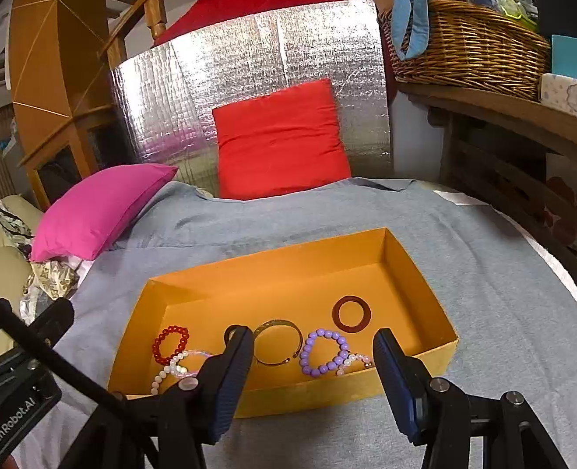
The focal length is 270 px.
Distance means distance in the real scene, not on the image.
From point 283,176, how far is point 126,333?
59.6cm

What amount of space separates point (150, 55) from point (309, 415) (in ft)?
3.724

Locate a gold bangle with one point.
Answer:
(278, 343)

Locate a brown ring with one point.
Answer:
(351, 313)

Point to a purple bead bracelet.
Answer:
[323, 352]

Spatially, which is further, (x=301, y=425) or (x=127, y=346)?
(x=127, y=346)

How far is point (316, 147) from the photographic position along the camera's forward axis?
0.775 m

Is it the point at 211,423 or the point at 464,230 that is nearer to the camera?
the point at 211,423

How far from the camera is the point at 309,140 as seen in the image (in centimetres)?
78.2

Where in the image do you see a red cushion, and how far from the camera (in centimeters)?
[280,141], 79.5 centimeters

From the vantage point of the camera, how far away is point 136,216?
610 millimetres

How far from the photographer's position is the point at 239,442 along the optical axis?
20.2 cm

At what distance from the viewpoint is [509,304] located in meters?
0.257

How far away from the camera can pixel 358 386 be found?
0.663 feet

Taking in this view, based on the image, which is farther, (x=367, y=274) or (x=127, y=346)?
(x=367, y=274)

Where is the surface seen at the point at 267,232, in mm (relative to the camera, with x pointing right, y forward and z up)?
(-41, 534, 4)

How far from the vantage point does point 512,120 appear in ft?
1.073

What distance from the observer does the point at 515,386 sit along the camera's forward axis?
0.561 ft

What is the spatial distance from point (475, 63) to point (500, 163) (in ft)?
1.317

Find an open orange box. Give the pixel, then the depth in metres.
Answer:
[263, 268], 0.374 metres

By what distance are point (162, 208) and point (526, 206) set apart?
3.489 ft

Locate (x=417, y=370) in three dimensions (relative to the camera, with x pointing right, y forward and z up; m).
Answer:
(0.043, 0.075, -0.045)

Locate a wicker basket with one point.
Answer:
(469, 45)
